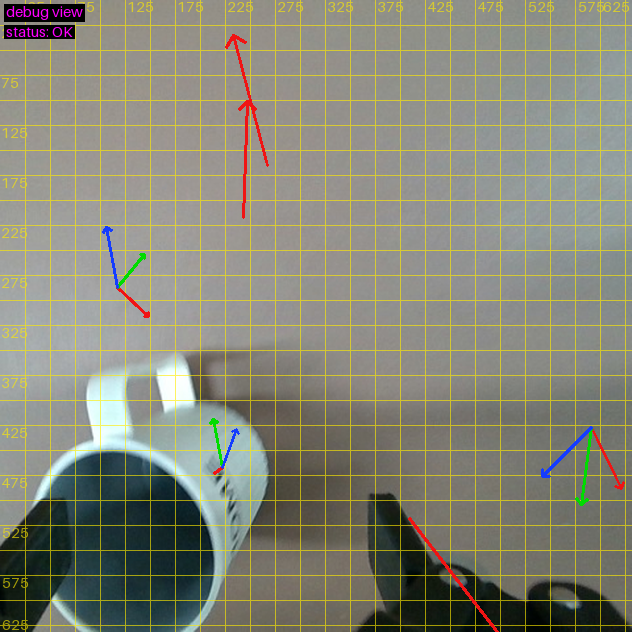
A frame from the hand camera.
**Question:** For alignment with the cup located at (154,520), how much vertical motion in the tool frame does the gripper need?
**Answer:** The cup located at (154,520) is 5.2 cm down.

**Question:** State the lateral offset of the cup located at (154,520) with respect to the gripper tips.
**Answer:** About 3.9 cm left, I think.

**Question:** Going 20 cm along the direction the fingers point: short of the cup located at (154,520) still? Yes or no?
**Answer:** No

